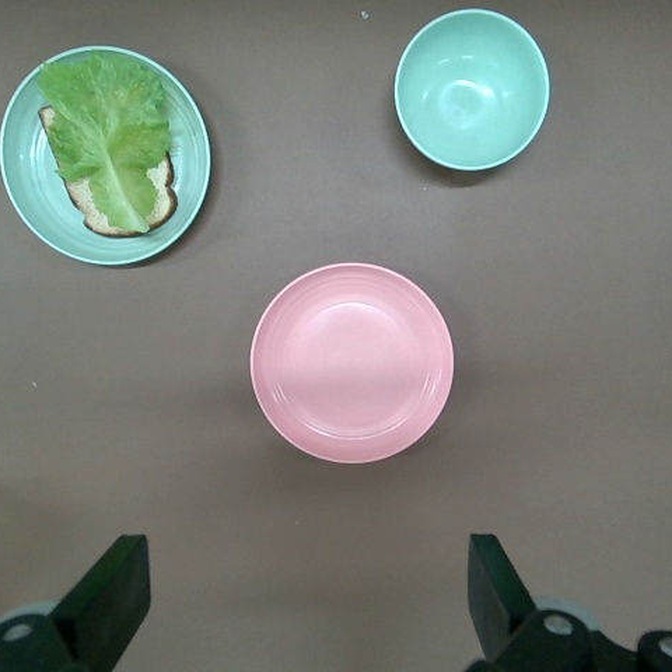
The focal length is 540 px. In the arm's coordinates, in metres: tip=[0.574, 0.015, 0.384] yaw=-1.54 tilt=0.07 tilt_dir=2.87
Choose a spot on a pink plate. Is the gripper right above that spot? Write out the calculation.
Pink plate: pixel (350, 356)
Spot straight below the gripper: (342, 344)
Offset right in the picture ≈ 0.008 m
Offset up in the picture ≈ -0.012 m
Picture right, in the arm's axes = (cos(yaw), sin(yaw)) = (cos(-1.54), sin(-1.54)) = (0.031, -1.000)
Picture up, in the arm's axes = (-sin(yaw), cos(yaw)) = (1.000, 0.031)
Move = offset right × picture right + offset up × picture up = 0.008 × (0.031, -1.000) + (-0.012) × (1.000, 0.031) = (-0.012, -0.008) m
Goal = tip + move = (0.574, 0.015) + (-0.012, -0.008) = (0.562, 0.007) m
Distance to move = √((-0.012)² + (-0.008)²) = 0.014 m
Lined up (within 0.02 m)? 0.014 < 0.02, so yes
